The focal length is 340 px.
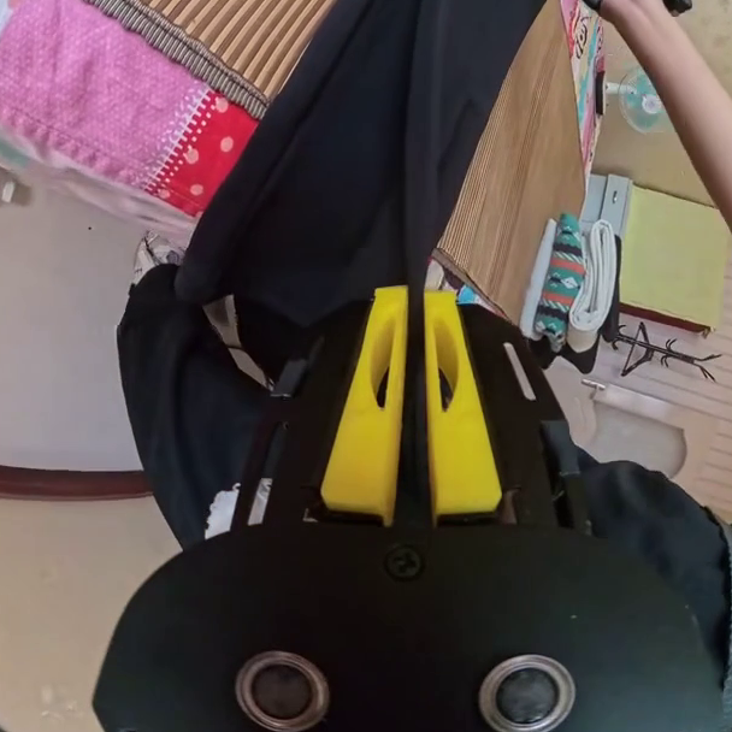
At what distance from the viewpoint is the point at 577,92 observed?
0.734m

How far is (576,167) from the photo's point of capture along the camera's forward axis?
971 millimetres

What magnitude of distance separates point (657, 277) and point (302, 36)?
2.803m

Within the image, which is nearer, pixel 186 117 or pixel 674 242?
pixel 186 117

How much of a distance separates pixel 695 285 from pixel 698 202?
0.686 m

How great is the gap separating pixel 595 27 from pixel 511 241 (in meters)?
1.317

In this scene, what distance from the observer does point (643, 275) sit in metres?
1.903

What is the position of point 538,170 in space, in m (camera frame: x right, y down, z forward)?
(0.400, -0.450, 0.630)

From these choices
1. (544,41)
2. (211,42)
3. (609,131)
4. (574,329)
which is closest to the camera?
(211,42)

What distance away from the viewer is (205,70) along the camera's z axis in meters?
0.130

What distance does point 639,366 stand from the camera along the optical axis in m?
2.190

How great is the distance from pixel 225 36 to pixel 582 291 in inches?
37.37

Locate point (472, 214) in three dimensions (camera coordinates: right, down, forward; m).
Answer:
(0.149, -0.212, 0.429)

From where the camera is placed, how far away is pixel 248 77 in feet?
0.494

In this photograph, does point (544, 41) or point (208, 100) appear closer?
point (208, 100)

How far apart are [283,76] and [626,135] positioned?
2.487 metres

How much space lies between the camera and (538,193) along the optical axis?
674 mm

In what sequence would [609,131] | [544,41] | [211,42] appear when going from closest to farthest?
[211,42], [544,41], [609,131]

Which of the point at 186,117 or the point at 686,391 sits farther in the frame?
the point at 686,391

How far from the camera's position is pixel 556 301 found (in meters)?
0.831

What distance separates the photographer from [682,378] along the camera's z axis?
1952 mm

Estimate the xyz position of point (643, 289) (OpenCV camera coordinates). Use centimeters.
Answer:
(205.8, -48.9, 192.1)

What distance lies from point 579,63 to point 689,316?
6.887ft
